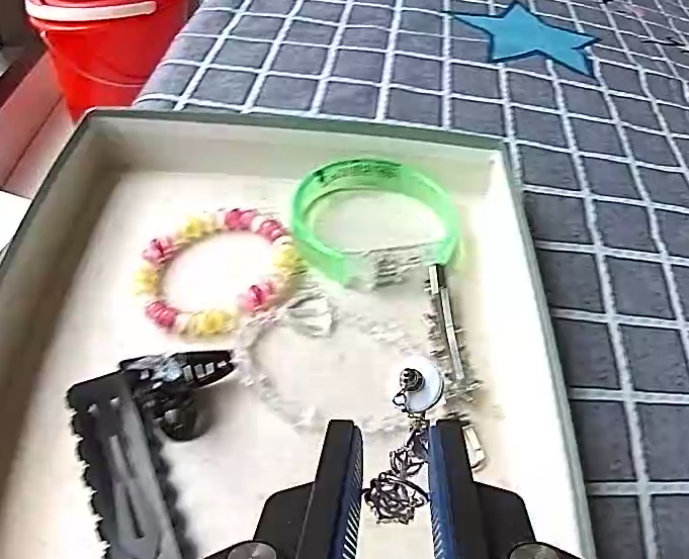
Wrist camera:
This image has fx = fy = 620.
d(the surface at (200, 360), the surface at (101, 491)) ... 5.8 centimetres.
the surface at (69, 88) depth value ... 107.1 centimetres.
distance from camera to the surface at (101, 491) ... 18.6 centimetres.
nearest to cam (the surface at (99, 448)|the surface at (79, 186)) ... The surface at (99, 448).
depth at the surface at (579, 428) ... 22.6 centimetres.
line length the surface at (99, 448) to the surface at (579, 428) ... 17.7 centimetres.
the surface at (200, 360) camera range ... 21.4 centimetres.
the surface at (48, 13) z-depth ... 93.9 centimetres.
